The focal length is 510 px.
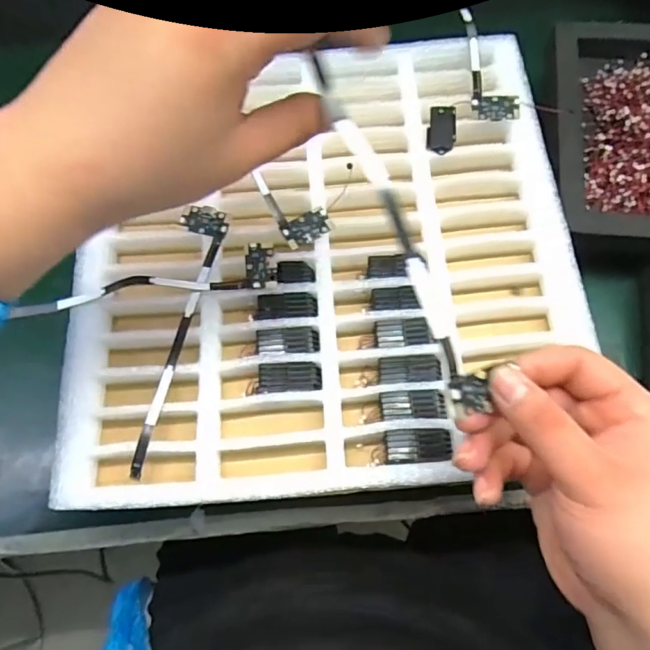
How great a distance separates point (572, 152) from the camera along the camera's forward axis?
42.0cm

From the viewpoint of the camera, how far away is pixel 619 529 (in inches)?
8.24

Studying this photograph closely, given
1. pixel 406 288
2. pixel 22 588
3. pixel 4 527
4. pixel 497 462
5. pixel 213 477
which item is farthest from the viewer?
pixel 22 588

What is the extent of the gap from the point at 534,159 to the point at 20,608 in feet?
3.989

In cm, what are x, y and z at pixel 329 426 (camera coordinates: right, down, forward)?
(0.3, 6.3, 31.3)

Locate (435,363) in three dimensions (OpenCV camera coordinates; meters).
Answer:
(0.071, 0.024, 0.323)

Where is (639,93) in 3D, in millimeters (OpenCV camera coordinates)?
(263, -194, 423)

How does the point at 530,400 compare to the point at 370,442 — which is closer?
the point at 530,400

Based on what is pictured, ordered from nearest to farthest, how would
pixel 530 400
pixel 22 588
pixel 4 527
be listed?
pixel 530 400, pixel 4 527, pixel 22 588

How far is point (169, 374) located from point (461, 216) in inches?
9.69

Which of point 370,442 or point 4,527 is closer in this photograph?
point 370,442

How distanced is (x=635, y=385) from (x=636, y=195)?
233mm

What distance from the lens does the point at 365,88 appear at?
1.355 feet

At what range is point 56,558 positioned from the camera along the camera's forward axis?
98.5cm

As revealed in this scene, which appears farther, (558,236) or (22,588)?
(22,588)

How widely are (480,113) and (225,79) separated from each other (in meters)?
0.261

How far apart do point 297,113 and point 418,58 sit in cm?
23.2

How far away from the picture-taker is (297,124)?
0.228m

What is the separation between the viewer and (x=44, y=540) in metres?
0.377

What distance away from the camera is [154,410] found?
312 mm

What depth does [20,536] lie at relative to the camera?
37.3 centimetres

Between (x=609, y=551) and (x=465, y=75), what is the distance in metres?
0.342

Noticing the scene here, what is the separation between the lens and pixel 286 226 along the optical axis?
0.356 meters
